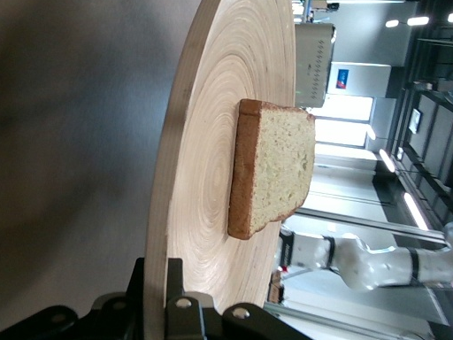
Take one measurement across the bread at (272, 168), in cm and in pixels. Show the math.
True size ~ 9.6 cm
Edge pixels: (267, 222), (279, 107)
Size in pixels = sqrt((279 - 267)**2 + (222 - 107)**2) = 116 px
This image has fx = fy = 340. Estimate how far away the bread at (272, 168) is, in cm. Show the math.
Depth = focal length * true size / size in pixels = 340 * 9.6 / 116 = 28.1 cm
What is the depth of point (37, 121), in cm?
16.2
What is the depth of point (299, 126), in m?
0.316
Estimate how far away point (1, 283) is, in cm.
15.2
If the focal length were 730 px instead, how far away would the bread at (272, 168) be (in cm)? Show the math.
Depth = focal length * true size / size in pixels = 730 * 9.6 / 116 = 60.4 cm
